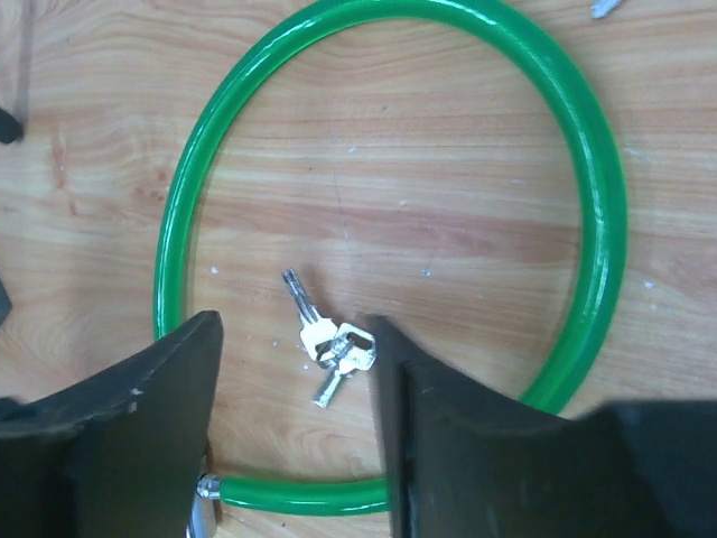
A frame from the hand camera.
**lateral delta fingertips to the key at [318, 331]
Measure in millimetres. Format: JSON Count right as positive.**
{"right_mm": 9}

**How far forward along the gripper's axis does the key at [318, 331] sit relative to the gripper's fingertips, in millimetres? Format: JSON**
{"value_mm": 25}

